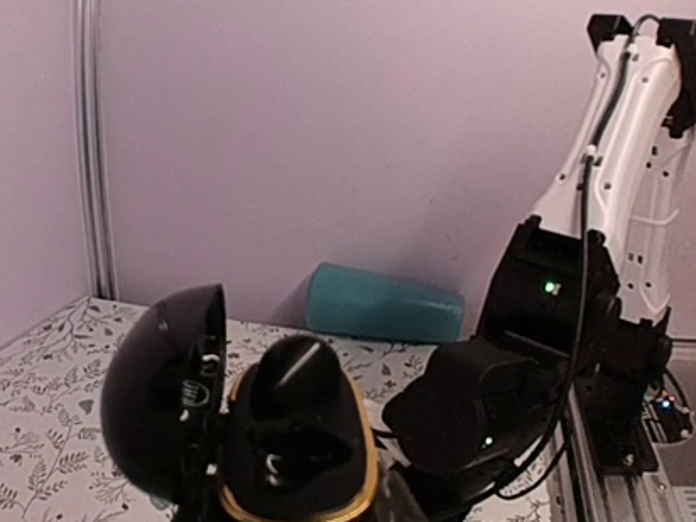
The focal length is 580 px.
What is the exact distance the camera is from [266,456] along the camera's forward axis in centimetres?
8.1

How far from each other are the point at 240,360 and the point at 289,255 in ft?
0.632

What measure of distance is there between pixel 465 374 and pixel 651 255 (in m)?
0.298

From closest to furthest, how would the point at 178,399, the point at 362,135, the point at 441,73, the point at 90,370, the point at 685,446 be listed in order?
the point at 178,399
the point at 685,446
the point at 90,370
the point at 441,73
the point at 362,135

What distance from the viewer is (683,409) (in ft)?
1.993

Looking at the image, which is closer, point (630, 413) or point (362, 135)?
point (630, 413)

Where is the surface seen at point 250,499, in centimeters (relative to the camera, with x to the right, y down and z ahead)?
(-1.3, 3.3, 7.5)

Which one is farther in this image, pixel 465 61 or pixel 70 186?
pixel 70 186

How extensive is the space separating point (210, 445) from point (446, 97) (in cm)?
71.6

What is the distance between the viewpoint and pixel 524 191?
0.760m

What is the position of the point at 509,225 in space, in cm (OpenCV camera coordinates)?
(22.4, -4.6, 77.9)

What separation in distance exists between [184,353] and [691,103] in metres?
0.472

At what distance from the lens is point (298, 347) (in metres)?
0.097

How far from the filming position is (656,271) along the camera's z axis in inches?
19.45

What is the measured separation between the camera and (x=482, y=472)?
0.360m

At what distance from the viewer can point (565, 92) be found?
0.704 m

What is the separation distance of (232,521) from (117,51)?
0.885 metres

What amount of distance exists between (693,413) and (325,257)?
55.3 centimetres

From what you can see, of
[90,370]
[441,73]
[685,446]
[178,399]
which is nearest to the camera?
[178,399]

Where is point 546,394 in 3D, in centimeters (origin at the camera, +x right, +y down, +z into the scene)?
(12.1, 8.2, 33.3)

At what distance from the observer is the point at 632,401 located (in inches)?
22.40

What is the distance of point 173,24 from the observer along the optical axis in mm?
775

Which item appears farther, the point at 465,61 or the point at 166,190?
the point at 166,190
